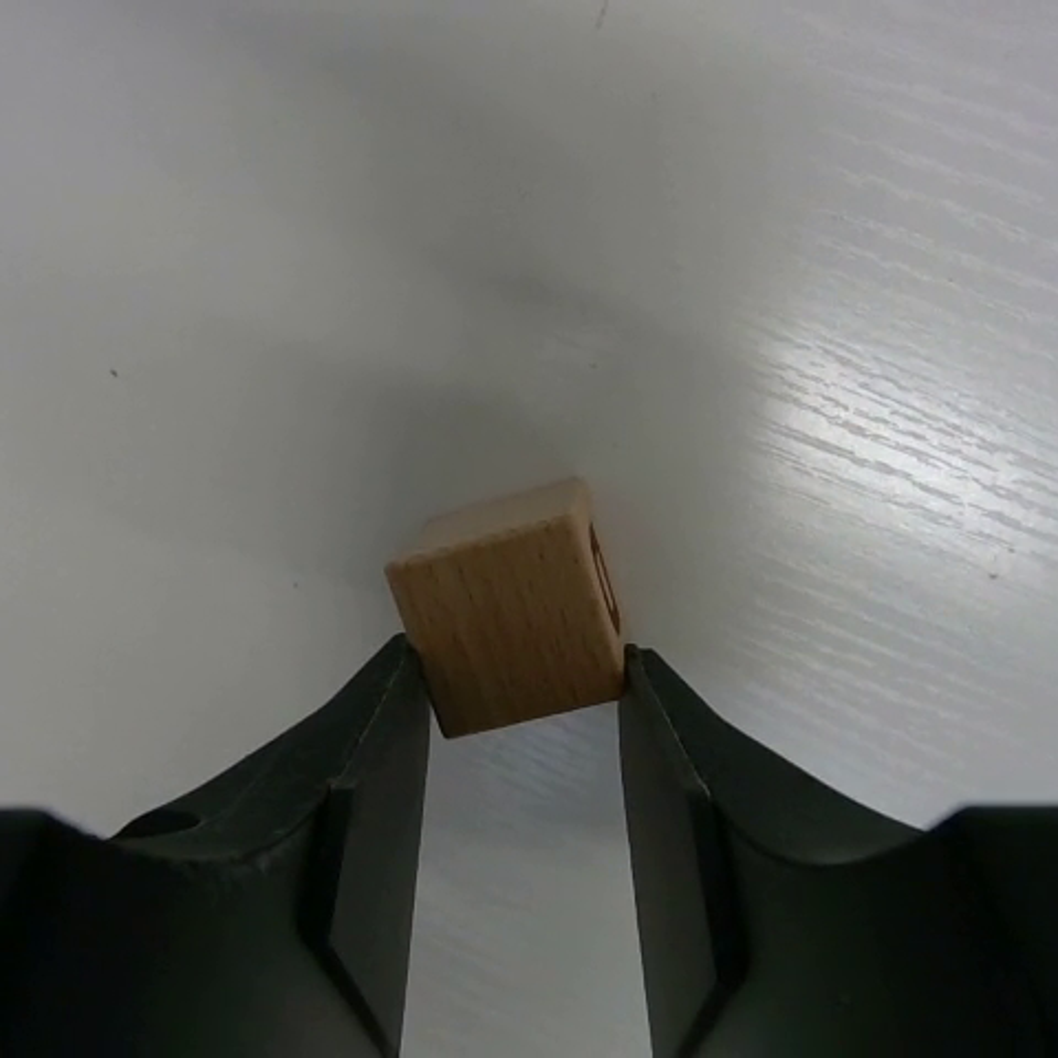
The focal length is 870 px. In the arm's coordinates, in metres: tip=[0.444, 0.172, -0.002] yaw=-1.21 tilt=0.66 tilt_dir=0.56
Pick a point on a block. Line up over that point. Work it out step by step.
Block: at (503, 594)
Spot straight below the gripper: (520, 665)
Error right in the image ≈ 0.000 m
Error up in the image ≈ 0.017 m
Image right, in the arm's axes = (cos(yaw), sin(yaw)) = (cos(-1.21), sin(-1.21)) = (0.353, -0.936)
Image up, in the arm's axes = (-sin(yaw), cos(yaw)) = (0.936, 0.353)
Move = error right * image right + error up * image up = 0.000 * (0.353, -0.936) + 0.017 * (0.936, 0.353) = (0.016, 0.006) m
New position = tip + move = (0.444, 0.172) + (0.016, 0.006) = (0.460, 0.178) m
Length of the move = sqrt(0.016^2 + 0.006^2) = 0.017 m
Lined up already (within 0.02 m)? 0.017 < 0.02, so yes
